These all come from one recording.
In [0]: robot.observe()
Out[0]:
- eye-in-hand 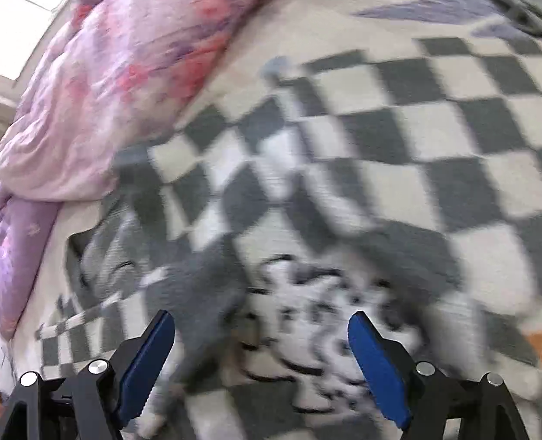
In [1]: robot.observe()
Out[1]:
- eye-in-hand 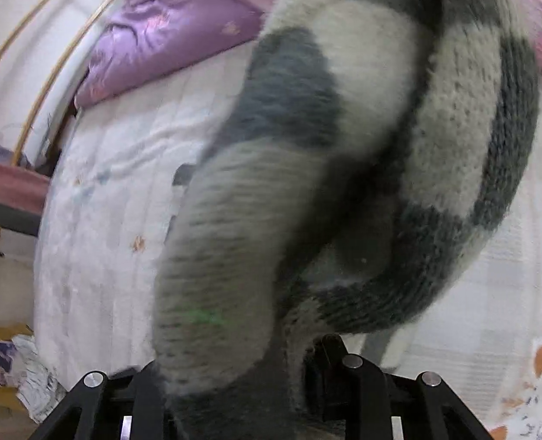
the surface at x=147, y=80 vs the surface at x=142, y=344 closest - the surface at x=142, y=344
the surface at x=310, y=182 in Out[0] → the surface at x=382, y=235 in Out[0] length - 6.0 centimeters
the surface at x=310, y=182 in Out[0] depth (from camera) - 18.2 centimeters
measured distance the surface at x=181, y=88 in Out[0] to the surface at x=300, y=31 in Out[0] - 15.8 centimeters
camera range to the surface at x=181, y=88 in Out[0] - 28.9 centimeters
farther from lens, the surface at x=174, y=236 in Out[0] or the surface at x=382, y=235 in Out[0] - the surface at x=174, y=236 in Out[0]
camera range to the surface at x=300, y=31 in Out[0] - 25.0 centimeters
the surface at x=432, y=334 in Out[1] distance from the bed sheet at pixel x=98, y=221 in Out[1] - 66.0 centimeters
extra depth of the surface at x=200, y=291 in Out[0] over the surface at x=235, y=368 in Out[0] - 3.4 centimeters
